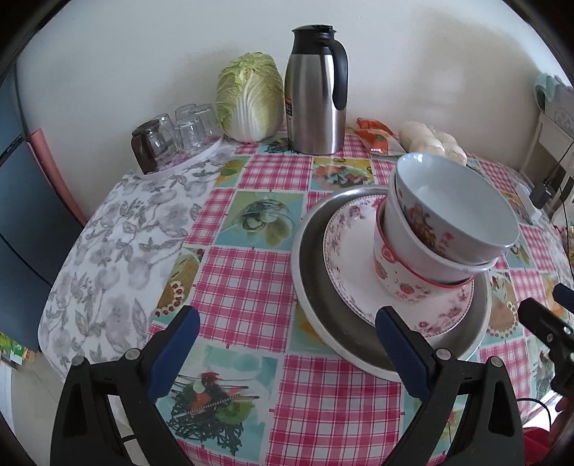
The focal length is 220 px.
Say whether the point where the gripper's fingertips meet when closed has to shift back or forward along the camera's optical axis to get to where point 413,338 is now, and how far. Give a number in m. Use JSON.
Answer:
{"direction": "back", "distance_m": 0.054}

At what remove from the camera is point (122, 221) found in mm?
350

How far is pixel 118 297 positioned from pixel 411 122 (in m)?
0.666

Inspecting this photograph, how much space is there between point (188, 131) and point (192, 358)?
446 millimetres

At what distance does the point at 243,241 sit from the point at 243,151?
0.863 feet

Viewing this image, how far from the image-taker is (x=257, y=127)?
1.359 ft

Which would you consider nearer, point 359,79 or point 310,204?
point 310,204

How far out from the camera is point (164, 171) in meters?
0.418

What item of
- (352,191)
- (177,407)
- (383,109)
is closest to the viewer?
(177,407)

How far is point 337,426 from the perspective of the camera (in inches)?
5.85

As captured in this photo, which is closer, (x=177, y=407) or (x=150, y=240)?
(x=177, y=407)

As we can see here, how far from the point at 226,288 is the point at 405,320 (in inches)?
7.90

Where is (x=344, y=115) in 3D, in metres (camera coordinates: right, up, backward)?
(0.119, 0.270, -0.383)

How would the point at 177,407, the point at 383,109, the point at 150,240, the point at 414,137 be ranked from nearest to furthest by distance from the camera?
the point at 177,407
the point at 150,240
the point at 414,137
the point at 383,109

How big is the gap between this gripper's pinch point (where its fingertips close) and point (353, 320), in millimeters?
74

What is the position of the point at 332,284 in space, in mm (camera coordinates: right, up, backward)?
(41, -34, -193)

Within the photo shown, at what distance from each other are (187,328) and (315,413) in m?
0.152

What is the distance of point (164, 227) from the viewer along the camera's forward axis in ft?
1.066

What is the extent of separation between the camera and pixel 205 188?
38.0 cm

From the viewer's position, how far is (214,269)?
271mm

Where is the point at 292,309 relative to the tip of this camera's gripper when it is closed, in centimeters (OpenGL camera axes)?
(0.8, -3.4, -10.3)

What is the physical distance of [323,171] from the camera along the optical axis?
381 millimetres

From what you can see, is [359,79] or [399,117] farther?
[399,117]

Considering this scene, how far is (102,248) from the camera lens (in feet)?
1.018

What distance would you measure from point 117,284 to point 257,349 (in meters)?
0.242

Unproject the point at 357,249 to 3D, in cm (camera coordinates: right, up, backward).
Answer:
(8.0, -0.3, -23.9)

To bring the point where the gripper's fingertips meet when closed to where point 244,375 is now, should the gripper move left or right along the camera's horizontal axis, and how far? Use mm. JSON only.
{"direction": "left", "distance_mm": 41}
